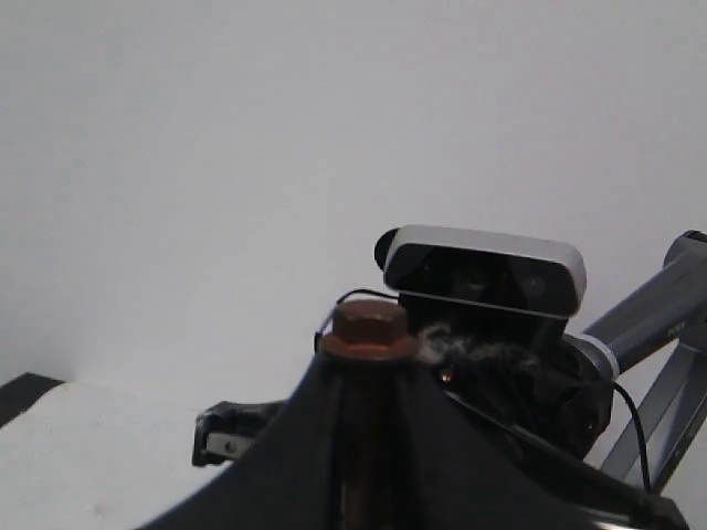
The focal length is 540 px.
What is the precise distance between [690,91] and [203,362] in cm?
62.9

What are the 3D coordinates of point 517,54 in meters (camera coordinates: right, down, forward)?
(0.155, -0.178, 0.524)

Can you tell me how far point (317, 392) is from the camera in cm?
9.6

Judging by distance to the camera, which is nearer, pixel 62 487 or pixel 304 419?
pixel 304 419

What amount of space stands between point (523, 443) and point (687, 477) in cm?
55.3

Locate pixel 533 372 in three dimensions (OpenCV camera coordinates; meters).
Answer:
(0.074, 0.055, 0.227)

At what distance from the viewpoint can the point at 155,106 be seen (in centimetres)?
61.6

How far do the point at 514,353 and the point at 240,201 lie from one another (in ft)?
1.53

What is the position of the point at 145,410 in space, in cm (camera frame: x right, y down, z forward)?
(-28.3, 22.9, 74.5)

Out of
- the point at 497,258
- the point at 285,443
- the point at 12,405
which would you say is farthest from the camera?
the point at 12,405

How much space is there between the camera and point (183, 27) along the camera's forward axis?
578 millimetres

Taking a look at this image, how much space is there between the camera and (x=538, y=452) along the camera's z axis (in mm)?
175

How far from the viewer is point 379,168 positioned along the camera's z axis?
1.932ft

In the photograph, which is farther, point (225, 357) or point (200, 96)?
point (225, 357)

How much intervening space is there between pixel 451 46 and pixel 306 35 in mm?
146

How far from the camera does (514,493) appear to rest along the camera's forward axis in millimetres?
69

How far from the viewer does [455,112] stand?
55.3 cm

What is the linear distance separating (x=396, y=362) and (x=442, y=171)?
19.44 inches

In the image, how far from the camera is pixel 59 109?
63.8 cm

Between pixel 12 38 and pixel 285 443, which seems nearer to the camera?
pixel 285 443

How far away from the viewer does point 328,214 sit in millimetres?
620

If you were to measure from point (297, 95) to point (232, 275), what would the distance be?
23.7 centimetres

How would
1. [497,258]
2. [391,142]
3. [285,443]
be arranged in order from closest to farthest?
[285,443] → [497,258] → [391,142]
